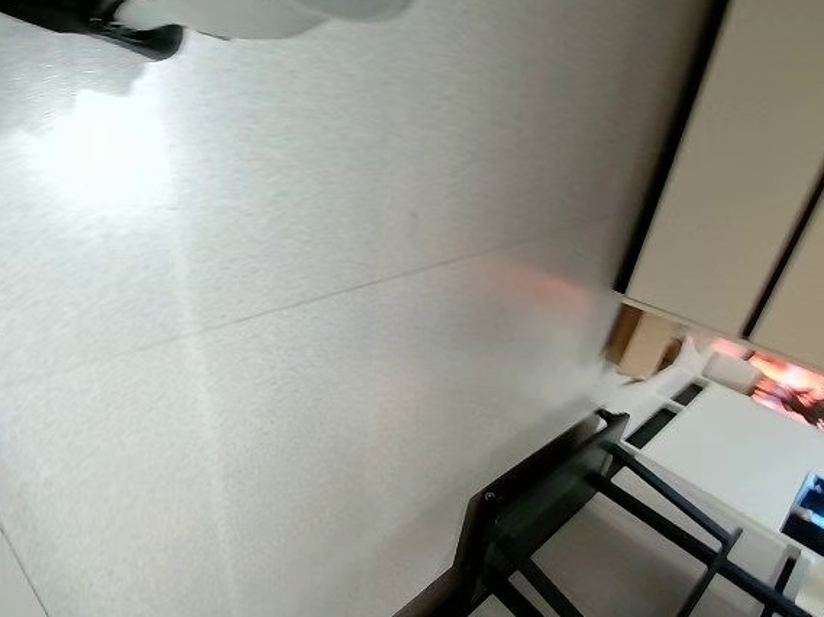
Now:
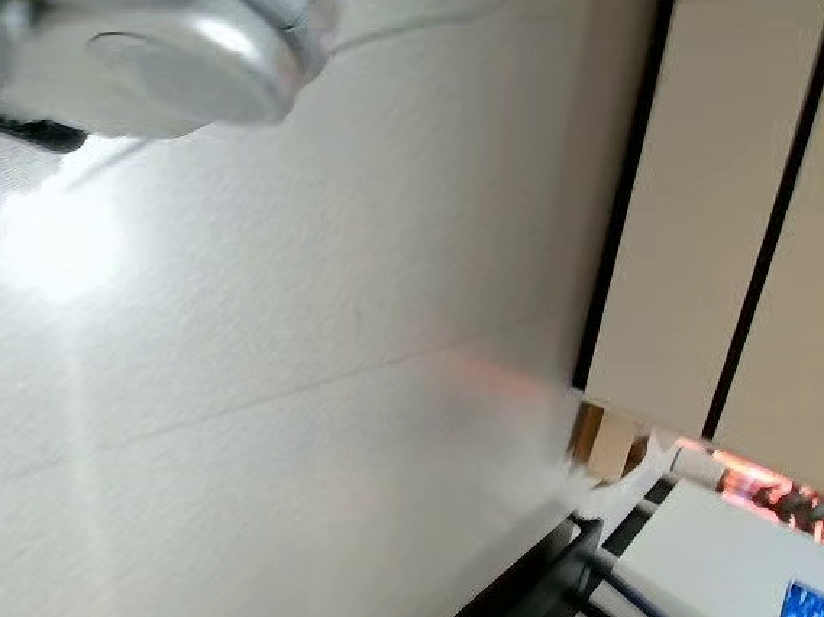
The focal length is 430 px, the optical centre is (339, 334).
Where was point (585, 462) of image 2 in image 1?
[618, 362]
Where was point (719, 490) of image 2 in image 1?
[749, 394]
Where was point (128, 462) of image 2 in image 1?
[225, 342]
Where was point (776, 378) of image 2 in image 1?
[821, 278]
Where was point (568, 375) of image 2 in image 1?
[610, 279]
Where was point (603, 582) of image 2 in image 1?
[624, 468]
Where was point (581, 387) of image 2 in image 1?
[622, 290]
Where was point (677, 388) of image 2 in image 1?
[719, 289]
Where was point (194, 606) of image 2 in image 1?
[278, 460]
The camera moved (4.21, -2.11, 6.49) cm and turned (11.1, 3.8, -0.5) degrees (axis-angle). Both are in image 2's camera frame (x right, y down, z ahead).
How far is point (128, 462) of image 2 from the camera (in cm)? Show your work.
Match in image 1: (225, 342)
Lens distortion: small
Corrected for the turn = (225, 342) rotated by (-11.1, -3.8, 0.5) degrees = (190, 427)
Disparity in x = 190 − 128 = 62 px
Pixels from centre = 190 − 339 = -149 px
Depth = (focal length × move right − pixels from centre × move ahead) / disparity = (430 × 4.21 − (-149) × 6.49) / 62 = (1810.3 − (-967.01)) / 62 = 2777.31 / 62 = 44.8 cm
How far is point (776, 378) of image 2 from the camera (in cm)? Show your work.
Match in image 1: (821, 278)
Lens distortion: too large to triangulate
Depth by eye ≈ 81.2 cm
